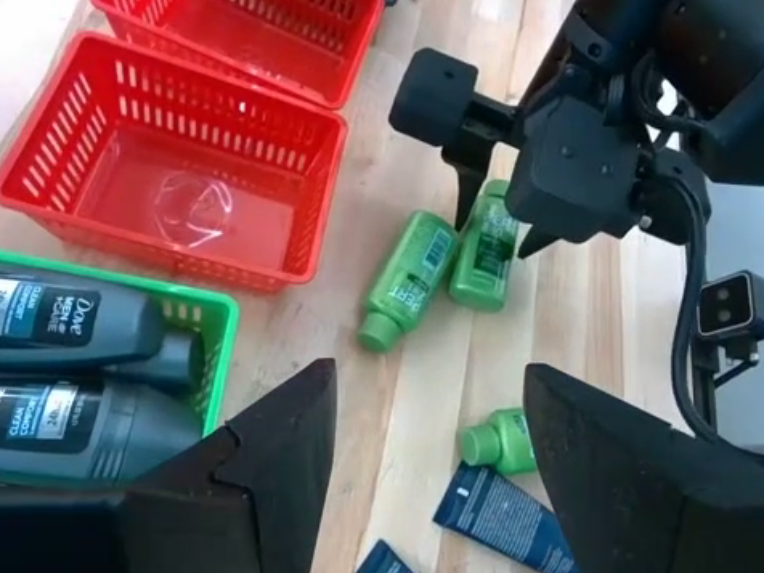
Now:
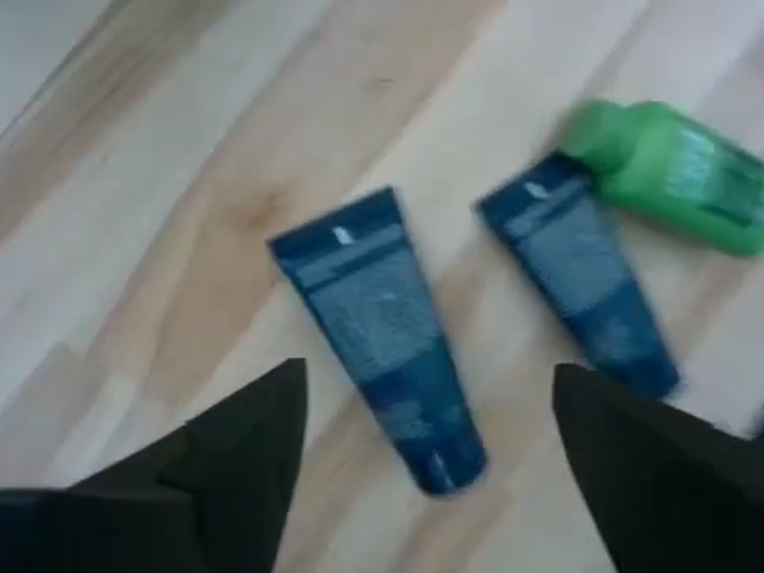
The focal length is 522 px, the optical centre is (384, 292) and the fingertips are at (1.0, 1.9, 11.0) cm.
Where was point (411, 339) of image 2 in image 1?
out of view
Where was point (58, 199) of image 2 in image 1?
out of view
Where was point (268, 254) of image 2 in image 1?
out of view
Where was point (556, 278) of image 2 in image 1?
[502, 539]
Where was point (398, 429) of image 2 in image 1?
out of view
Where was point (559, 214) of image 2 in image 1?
[483, 500]
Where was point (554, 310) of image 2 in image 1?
[514, 559]
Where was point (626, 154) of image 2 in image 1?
[500, 451]
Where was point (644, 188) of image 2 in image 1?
[522, 462]
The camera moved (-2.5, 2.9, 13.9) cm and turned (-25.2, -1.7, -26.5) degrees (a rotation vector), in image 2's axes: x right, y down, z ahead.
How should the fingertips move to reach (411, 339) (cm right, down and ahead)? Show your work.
In image 1: out of view, so can't triangulate
Estimated depth ~ 17.4 cm
Right of the camera = (x - centre x) * depth / focal length = (411 - 384) * 17.4 / 522 = 0.9 cm
Down from the camera = (y - centre y) * depth / focal length = (339 - 292) * 17.4 / 522 = 1.6 cm
Offset = (right, down, depth) - fingertips = (0.9, 1.6, 17.4) - (1.0, 1.9, 11.0) = (-0.1, -0.3, 6.4) cm
Is that point where the fingertips would close? no
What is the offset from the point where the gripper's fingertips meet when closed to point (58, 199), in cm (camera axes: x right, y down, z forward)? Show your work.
In image 1: out of view, so can't triangulate
Estimated depth ~ 14.9 cm
Right of the camera = (x - centre x) * depth / focal length = (58 - 384) * 14.9 / 522 = -9.3 cm
Down from the camera = (y - centre y) * depth / focal length = (199 - 292) * 14.9 / 522 = -2.7 cm
Offset = (right, down, depth) - fingertips = (-9.3, -2.7, 14.9) - (1.0, 1.9, 11.0) = (-10.3, -4.6, 3.9) cm
Is that point where the fingertips would close? no
